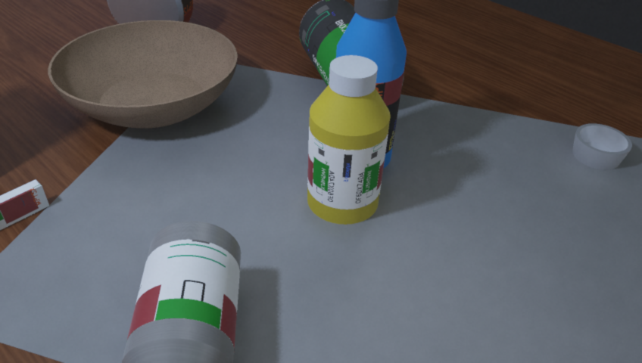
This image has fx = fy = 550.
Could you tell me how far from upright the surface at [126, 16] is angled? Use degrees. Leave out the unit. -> 0
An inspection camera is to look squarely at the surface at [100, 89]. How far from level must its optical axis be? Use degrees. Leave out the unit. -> 53
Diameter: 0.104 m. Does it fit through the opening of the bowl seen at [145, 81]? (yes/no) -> Yes.
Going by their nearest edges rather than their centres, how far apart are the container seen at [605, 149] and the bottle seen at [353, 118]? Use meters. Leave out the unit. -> 0.180
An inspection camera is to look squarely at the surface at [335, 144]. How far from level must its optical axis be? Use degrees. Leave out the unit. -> 0
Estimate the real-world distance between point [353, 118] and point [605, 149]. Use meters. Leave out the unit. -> 0.261
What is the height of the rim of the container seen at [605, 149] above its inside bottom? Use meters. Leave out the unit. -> 0.016
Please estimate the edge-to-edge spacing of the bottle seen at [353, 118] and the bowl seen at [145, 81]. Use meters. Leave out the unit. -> 0.108
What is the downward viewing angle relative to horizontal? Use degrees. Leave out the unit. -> 40
